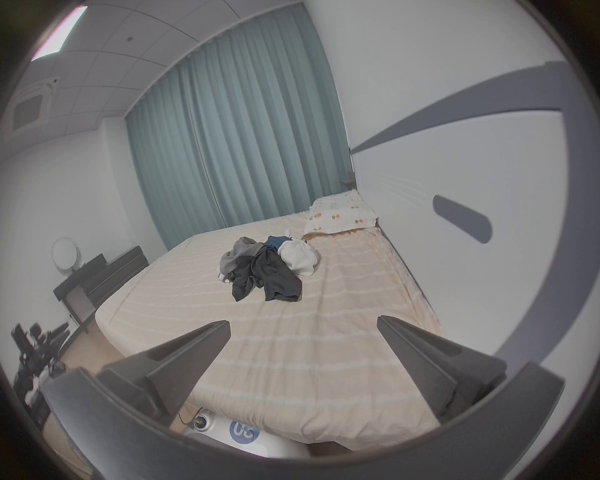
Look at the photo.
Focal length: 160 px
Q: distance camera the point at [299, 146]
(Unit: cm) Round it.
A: roughly 156 cm
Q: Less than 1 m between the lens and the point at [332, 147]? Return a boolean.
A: false
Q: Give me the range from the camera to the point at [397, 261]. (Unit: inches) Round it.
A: roughly 21 in
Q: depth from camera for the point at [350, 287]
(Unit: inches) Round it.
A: roughly 20 in
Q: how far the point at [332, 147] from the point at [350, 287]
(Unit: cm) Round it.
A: roughly 153 cm
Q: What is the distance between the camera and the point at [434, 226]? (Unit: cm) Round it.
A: roughly 28 cm
